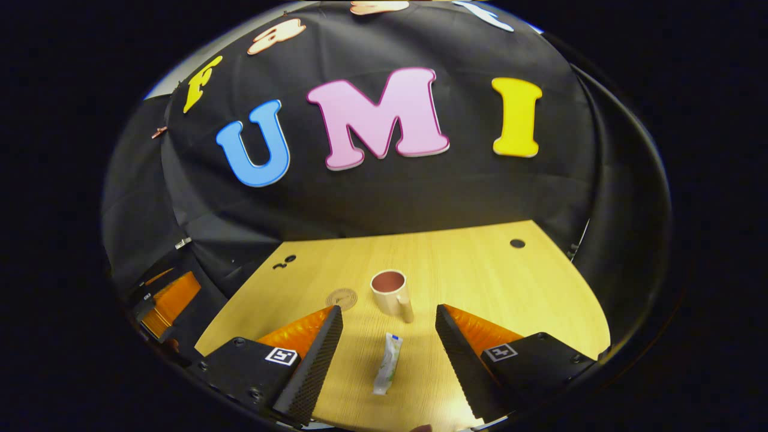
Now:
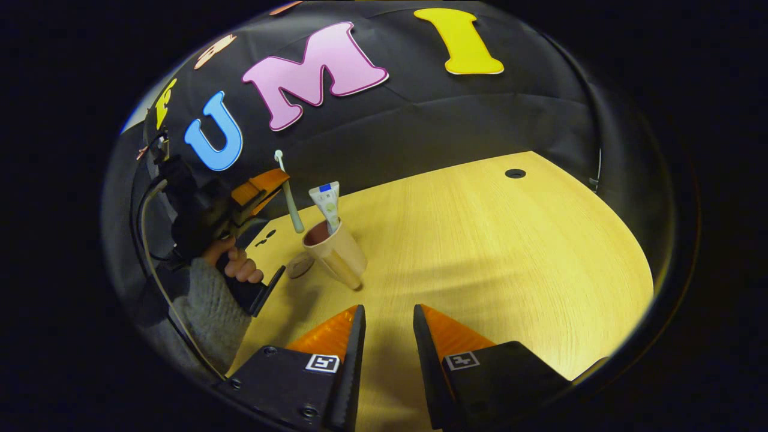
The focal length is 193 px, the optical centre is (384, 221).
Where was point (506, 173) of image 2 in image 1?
[511, 242]
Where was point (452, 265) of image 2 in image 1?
[474, 310]
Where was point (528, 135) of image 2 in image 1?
[533, 208]
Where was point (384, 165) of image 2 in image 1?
[416, 219]
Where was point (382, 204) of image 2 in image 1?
[412, 254]
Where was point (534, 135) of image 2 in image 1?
[537, 208]
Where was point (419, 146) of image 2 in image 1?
[448, 209]
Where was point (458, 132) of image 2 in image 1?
[482, 203]
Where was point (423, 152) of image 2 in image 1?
[450, 214]
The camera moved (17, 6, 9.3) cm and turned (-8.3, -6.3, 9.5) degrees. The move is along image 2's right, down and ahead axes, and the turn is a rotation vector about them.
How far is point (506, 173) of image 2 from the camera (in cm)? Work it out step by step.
In image 1: (511, 242)
Lens distortion: too large to triangulate
Estimated depth ≈ 38.4 cm
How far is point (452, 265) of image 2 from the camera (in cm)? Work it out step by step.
In image 1: (474, 310)
Lens distortion: too large to triangulate
Estimated depth ≈ 25.6 cm
